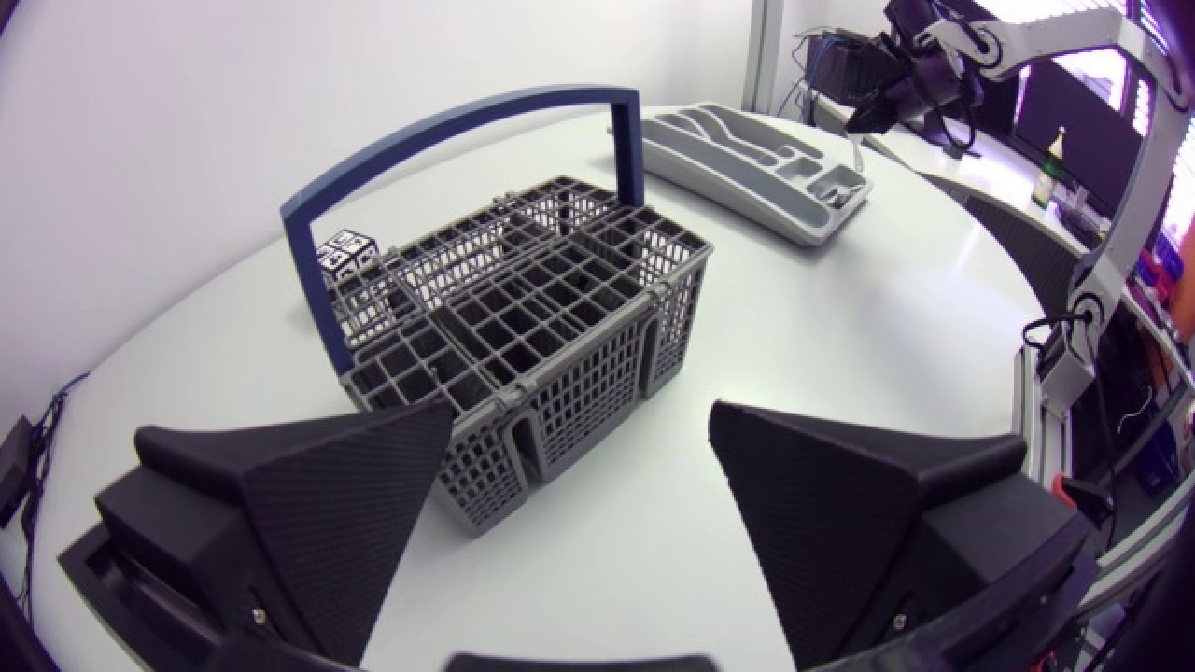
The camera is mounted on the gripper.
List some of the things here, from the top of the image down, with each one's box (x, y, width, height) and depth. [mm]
1. gray dishwasher cutlery basket: [282, 86, 429, 448], 226 mm
2. gray plastic cutlery tray: [642, 103, 230, 143], 503 mm
3. black and white cube: [317, 230, 62, 56], 377 mm

